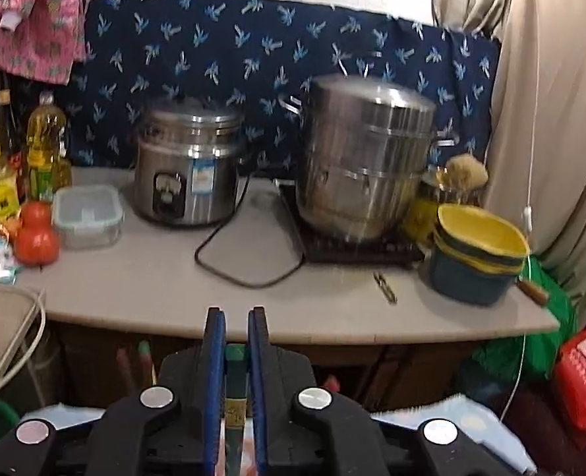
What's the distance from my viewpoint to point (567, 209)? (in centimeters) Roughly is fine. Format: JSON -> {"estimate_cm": 111}
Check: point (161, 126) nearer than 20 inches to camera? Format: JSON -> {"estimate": false}
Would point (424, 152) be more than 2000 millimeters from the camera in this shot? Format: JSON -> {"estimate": false}
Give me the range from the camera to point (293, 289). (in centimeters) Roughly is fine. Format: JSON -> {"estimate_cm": 77}
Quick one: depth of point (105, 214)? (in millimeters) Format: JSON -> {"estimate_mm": 753}
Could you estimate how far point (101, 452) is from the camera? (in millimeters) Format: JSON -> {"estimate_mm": 61}
